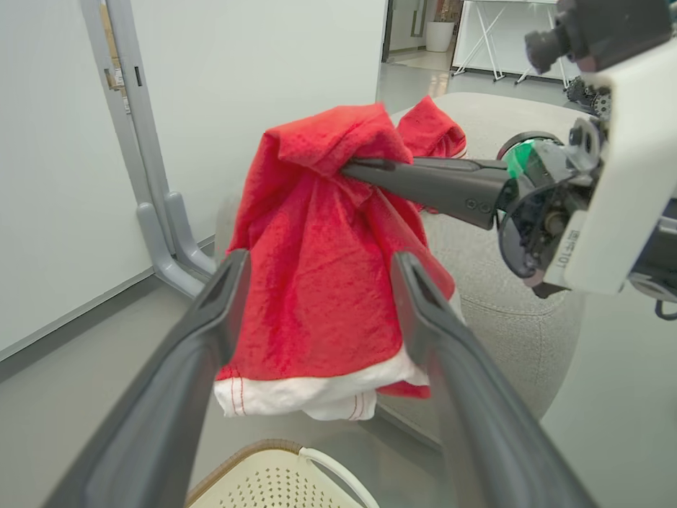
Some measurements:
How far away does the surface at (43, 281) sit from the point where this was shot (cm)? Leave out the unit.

59.8

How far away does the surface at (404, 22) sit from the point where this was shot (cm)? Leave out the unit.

426.2

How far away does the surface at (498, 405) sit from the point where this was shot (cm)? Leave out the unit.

6.4

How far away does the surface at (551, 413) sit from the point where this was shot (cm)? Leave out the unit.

65.5

